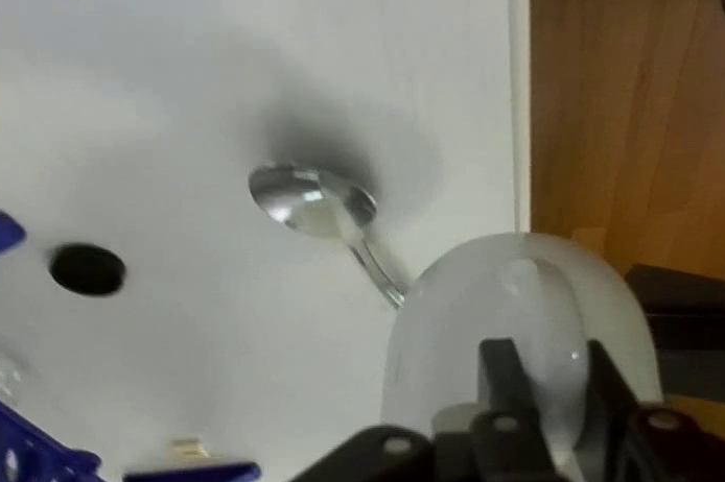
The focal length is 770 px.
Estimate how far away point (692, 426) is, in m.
0.128
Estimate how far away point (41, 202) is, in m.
0.313
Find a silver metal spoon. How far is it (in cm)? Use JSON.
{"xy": [307, 198], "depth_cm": 28.2}
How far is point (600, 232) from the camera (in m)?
1.263
